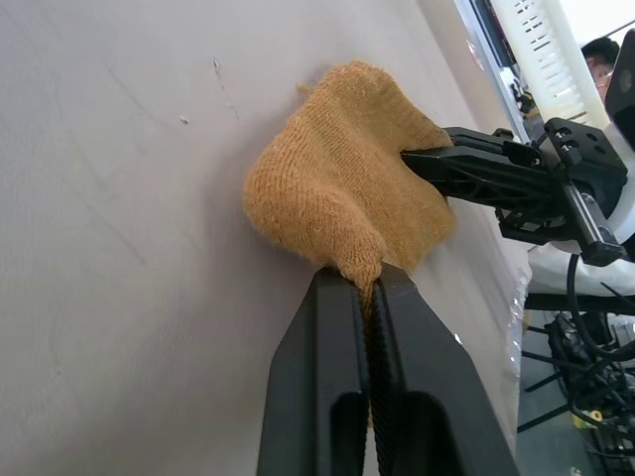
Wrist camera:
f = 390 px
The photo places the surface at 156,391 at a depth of 3 inches.
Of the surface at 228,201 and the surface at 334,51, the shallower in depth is the surface at 228,201.
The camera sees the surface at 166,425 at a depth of 3 inches.
